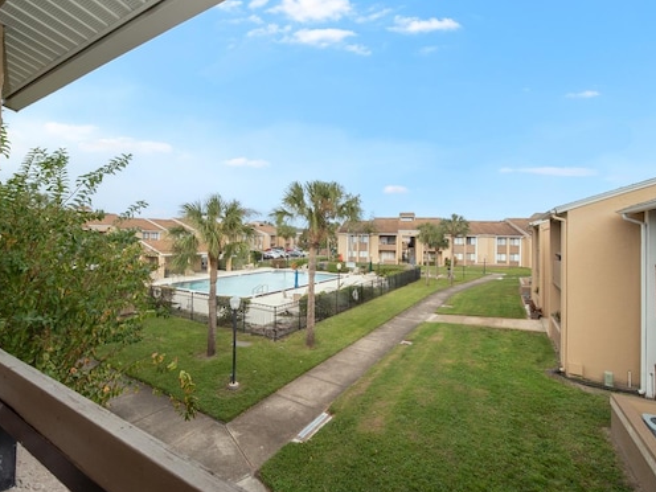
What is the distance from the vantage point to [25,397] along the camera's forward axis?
974 mm

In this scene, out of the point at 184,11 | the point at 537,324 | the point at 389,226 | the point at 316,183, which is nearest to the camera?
the point at 184,11

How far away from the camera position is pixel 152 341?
44.0ft

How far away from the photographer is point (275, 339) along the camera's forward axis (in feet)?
45.5

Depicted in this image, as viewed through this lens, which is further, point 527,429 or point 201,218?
point 201,218

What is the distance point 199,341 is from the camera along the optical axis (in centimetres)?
1364

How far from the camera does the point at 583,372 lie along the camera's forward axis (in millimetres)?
10383

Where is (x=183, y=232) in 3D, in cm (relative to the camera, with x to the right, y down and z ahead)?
(-492, -48, 1217)

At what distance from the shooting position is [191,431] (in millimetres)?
7605

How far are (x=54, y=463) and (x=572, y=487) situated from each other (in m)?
7.61

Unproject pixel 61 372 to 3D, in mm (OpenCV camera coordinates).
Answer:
(-2651, 1253, 3601)

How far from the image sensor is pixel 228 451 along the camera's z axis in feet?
22.7

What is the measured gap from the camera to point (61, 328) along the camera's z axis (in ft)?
11.6

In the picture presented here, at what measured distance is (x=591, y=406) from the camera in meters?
8.60

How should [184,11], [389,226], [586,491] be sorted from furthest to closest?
[389,226] → [586,491] → [184,11]

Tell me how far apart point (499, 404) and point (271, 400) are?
5594mm

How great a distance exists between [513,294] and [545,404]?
18.7 meters

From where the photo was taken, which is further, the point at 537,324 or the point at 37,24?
the point at 537,324

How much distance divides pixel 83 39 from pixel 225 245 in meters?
9.42

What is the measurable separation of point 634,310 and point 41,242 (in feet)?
42.8

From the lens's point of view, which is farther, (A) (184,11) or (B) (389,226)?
(B) (389,226)

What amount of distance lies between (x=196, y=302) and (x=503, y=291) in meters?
21.7

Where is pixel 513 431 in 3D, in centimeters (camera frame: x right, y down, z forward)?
(387, 387, 746)
